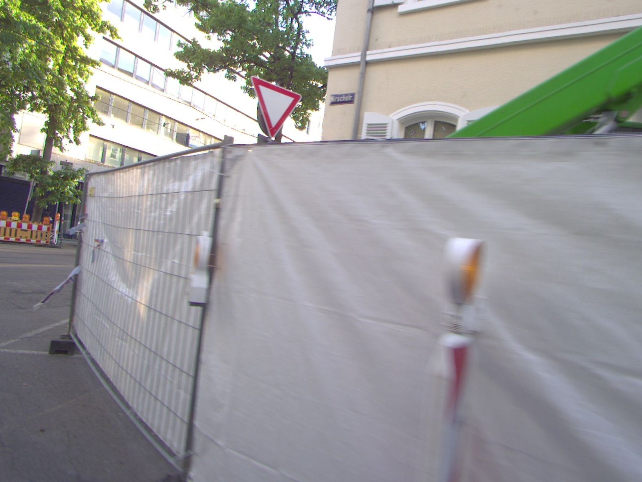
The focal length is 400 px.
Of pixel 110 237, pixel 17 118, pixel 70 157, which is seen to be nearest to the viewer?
pixel 110 237

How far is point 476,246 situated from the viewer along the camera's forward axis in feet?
3.98

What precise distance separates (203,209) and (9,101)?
23.1 m

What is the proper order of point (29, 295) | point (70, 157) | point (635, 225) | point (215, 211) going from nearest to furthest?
1. point (635, 225)
2. point (215, 211)
3. point (29, 295)
4. point (70, 157)

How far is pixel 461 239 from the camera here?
125cm

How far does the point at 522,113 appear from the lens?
1312 millimetres

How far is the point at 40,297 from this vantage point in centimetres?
788

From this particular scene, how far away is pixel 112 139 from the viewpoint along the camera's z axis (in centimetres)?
2772

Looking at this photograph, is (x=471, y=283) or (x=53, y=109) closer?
(x=471, y=283)

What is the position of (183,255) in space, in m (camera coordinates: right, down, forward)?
(-0.87, 0.09, 2.56)

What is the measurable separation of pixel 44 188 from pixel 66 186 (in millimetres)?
1261

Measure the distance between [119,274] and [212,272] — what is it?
1913mm

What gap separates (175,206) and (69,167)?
2219 centimetres

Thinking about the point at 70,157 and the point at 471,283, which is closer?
the point at 471,283

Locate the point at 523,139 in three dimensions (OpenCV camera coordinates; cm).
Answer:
(67, -32, 127)

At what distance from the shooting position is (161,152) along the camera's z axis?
101ft

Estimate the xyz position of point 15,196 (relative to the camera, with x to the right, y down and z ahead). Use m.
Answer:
(-17.48, -2.45, 23.94)

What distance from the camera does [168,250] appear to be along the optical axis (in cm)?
282

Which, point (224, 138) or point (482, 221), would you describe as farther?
point (224, 138)

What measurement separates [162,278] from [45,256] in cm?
1590

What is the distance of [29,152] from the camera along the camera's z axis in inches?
939

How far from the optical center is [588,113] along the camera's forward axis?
121cm

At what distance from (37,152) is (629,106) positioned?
29148mm
